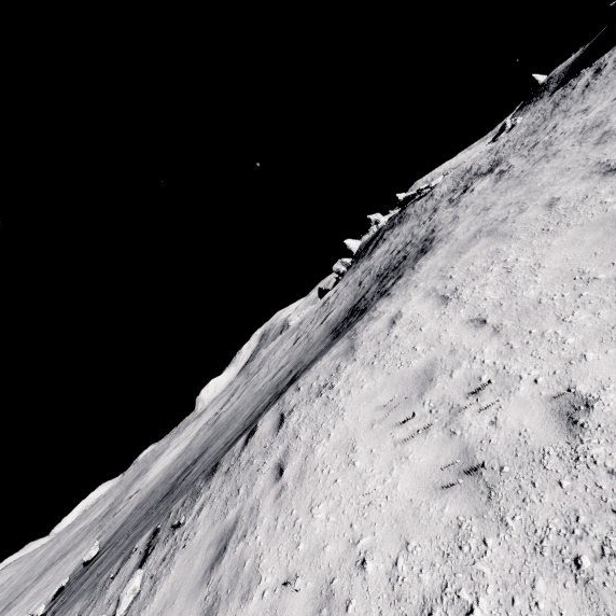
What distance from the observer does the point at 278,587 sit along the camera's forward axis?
3.98 m

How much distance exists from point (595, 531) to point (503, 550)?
690 millimetres

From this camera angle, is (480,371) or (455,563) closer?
(455,563)

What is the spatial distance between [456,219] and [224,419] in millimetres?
14496

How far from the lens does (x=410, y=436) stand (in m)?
4.57

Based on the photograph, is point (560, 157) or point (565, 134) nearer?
point (560, 157)

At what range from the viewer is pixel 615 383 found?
3.44m

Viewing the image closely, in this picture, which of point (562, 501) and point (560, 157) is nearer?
point (562, 501)

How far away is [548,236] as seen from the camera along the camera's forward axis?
6491mm

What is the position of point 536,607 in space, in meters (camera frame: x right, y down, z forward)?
(1.64, 2.17, 2.48)

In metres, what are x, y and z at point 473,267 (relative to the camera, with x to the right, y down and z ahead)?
(3.47, -0.83, 7.41)

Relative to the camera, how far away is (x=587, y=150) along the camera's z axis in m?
9.50

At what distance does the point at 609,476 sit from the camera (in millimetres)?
2850

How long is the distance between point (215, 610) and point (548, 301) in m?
6.24

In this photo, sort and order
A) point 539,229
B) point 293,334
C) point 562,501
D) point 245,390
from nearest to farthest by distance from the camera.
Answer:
point 562,501
point 539,229
point 245,390
point 293,334

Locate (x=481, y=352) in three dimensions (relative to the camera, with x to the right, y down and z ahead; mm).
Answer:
(2526, 667, 5096)

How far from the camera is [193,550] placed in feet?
19.2

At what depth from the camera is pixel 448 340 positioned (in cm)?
582

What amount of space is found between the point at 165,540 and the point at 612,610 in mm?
7346

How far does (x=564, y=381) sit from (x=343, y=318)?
1079 centimetres

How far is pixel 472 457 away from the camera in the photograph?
3811 millimetres

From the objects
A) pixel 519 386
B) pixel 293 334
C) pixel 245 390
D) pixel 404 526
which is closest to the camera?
pixel 404 526

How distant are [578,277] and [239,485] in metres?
6.48
